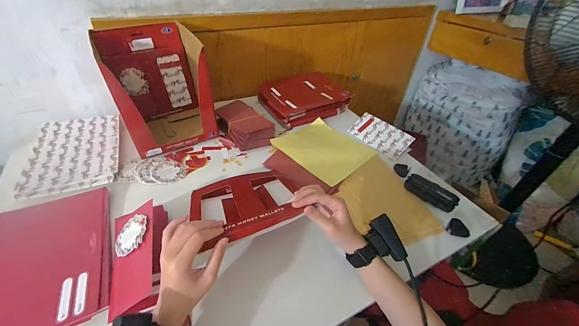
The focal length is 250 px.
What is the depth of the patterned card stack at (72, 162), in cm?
60.2
